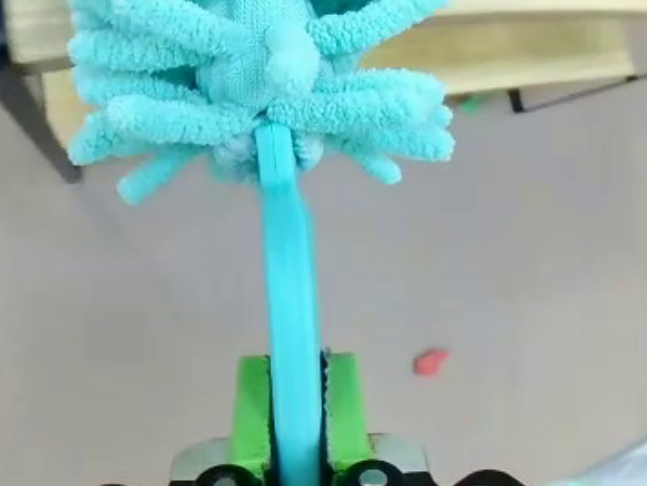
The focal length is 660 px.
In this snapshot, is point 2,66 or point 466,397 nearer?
point 2,66

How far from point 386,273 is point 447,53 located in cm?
21.8

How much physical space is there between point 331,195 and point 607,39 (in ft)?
0.824

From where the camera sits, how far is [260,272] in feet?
1.709

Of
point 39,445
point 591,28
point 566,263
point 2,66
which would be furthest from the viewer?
point 566,263

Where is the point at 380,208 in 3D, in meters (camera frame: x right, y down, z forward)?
(0.049, -0.029, 0.553)

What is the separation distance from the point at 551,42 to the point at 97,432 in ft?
1.444

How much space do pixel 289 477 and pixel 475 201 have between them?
0.491 m

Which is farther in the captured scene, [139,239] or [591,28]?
[139,239]

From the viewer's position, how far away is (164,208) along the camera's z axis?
1.625ft

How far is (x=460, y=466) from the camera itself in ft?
1.911

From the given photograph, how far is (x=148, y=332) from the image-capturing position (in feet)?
1.616

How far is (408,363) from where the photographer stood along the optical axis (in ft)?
1.847

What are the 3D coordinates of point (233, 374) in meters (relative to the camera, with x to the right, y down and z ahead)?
(-0.070, 0.104, 0.514)

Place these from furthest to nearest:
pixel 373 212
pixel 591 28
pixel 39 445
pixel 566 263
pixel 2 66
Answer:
pixel 566 263, pixel 373 212, pixel 39 445, pixel 591 28, pixel 2 66

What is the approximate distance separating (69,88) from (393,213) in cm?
31.0

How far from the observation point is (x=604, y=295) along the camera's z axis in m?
0.633

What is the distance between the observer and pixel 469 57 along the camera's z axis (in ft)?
1.301

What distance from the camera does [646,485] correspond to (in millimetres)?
776

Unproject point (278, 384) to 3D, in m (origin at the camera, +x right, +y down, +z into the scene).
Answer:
(-0.008, 0.027, 0.122)

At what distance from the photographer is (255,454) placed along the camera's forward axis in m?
0.114

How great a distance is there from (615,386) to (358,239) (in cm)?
33.4

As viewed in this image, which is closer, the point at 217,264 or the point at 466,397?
the point at 217,264
